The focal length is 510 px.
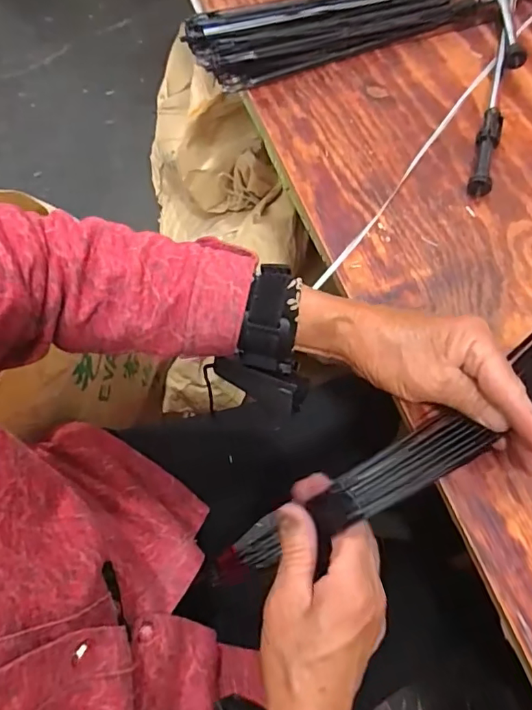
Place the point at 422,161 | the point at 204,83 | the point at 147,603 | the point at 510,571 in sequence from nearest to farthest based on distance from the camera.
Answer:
the point at 510,571
the point at 147,603
the point at 422,161
the point at 204,83

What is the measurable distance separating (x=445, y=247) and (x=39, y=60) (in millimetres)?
1854

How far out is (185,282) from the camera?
33.8cm

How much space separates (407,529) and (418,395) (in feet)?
1.355

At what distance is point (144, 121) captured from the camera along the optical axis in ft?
5.310

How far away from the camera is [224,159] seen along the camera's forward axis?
860 millimetres

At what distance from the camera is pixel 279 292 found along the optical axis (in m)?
0.340

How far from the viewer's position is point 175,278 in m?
0.340

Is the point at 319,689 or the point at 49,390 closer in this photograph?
the point at 319,689

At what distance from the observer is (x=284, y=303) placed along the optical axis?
33.5 cm

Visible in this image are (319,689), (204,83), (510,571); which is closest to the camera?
(319,689)

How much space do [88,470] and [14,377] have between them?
4.38 inches

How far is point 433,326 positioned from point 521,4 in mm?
463

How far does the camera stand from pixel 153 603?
40.6 cm

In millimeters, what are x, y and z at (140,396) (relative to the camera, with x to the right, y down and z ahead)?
(-202, 65, 839)

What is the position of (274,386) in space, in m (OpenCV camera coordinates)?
(0.007, 0.023, 0.375)

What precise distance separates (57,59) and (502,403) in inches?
77.72

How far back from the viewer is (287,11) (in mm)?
526

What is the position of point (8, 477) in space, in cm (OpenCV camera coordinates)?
(-13.6, 6.5, 28.0)

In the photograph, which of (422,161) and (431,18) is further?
(431,18)

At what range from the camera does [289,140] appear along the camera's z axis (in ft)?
1.561

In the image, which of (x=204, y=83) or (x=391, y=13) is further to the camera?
(x=204, y=83)

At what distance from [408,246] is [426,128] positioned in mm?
144
